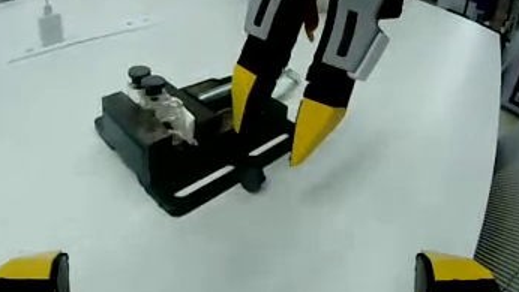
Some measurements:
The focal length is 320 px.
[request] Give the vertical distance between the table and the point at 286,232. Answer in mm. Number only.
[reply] 0
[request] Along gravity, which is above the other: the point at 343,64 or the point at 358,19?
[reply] point at 358,19
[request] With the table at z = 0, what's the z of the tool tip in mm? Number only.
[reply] 55
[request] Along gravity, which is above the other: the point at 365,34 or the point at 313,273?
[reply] point at 365,34
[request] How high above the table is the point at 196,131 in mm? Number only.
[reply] 36
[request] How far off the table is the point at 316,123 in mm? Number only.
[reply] 70
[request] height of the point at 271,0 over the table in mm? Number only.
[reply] 129
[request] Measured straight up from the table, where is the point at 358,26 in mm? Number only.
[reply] 129
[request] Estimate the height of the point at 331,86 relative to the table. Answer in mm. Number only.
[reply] 93
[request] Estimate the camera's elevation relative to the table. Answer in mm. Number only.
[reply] 166
